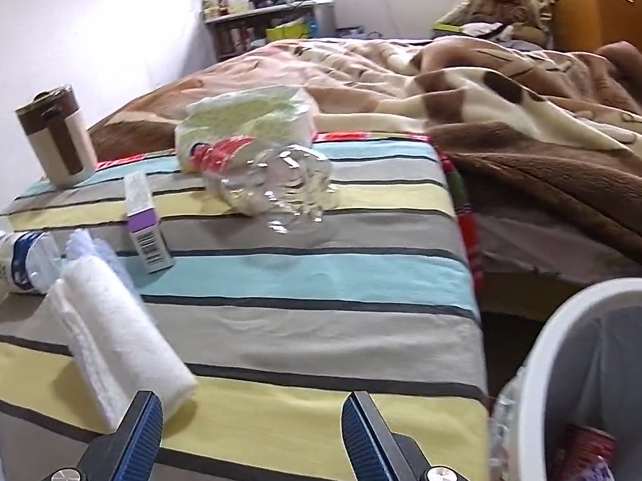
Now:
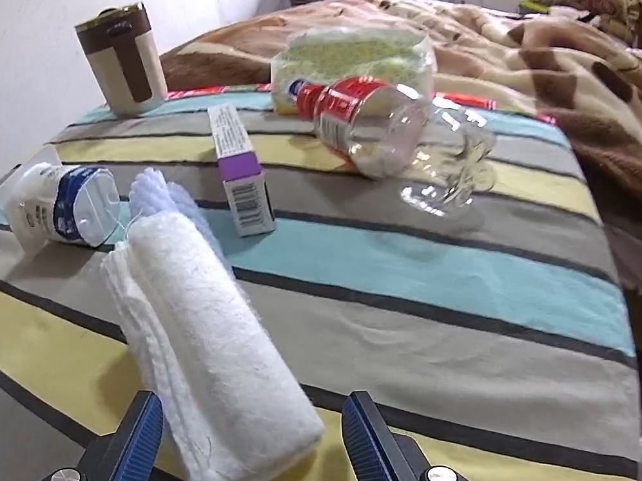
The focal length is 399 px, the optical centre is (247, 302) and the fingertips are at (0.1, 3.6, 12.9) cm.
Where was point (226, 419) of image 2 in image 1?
[129, 380]
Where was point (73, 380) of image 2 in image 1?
[34, 385]
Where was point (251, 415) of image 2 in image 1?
[144, 375]
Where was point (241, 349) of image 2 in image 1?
[136, 335]
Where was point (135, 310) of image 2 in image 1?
[69, 319]
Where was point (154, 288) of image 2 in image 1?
[80, 304]
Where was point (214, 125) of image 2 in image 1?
[128, 190]
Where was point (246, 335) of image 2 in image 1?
[139, 326]
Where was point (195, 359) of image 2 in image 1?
[107, 344]
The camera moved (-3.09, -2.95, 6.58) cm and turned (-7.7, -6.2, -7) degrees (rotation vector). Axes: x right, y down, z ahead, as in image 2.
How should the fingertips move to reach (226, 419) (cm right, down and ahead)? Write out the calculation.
Match in image 1: (129, 380)
Lens distortion: small
With the camera's turn undone = (129, 380) rotated by (7.7, 6.2, 7) degrees = (171, 313)
Shift in y = 313 - 419 = -106 px
Pixels from centre = 313 - 302 = 11 px
Depth = (focal length * move down - pixels from centre * move ahead) / shift = (399 * (-2.95) - 11 * 6.58) / (-106) = (-1177.05 - 72.38) / (-106) = -1249.43 / (-106) = 11.8 cm
Right of the camera ≈ -0.7 cm
Down from the camera ≈ 3.6 cm
From the fingertips = (right, down, depth) - fingertips = (-0.7, 3.6, 11.8) - (0.1, 3.6, 12.9) = (-0.8, 0.0, -1.1) cm
Between the fingers? yes
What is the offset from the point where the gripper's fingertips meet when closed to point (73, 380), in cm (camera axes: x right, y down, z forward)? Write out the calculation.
Match in image 1: (34, 385)
Lens distortion: large, but it mostly cancels out here
With the camera's turn undone = (34, 385) rotated by (7.7, 6.2, 7) degrees = (84, 305)
Shift in y = 305 - 380 = -75 px
Pixels from centre = 305 - 302 = 3 px
Depth = (focal length * move down - pixels from centre * move ahead) / shift = (399 * (-2.95) - 3 * 6.58) / (-75) = (-1177.05 - 19.74) / (-75) = -1196.79 / (-75) = 16.0 cm
Right of the camera ≈ -7.6 cm
Down from the camera ≈ 3.4 cm
From the fingertips = (right, down, depth) - fingertips = (-7.6, 3.4, 16.0) - (0.1, 3.6, 12.9) = (-7.7, -0.2, 3.1) cm
Between the fingers? no
